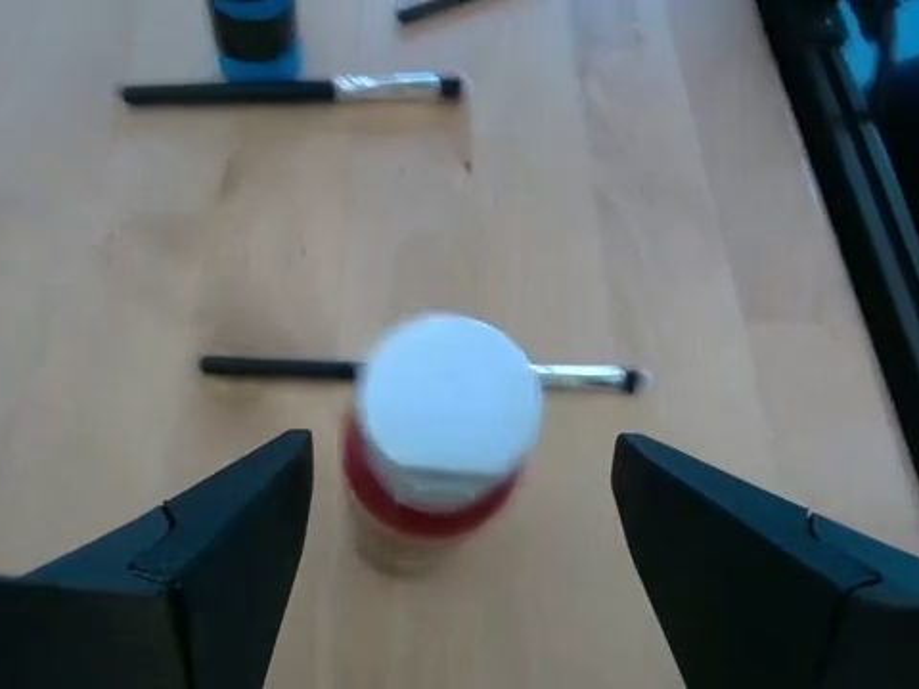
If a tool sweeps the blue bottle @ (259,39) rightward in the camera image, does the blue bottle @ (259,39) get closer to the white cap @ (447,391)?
yes
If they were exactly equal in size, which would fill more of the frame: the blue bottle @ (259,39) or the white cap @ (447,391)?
the white cap
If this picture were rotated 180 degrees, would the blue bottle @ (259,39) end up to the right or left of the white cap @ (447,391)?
right
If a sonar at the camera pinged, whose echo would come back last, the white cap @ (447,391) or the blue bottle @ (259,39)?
the blue bottle
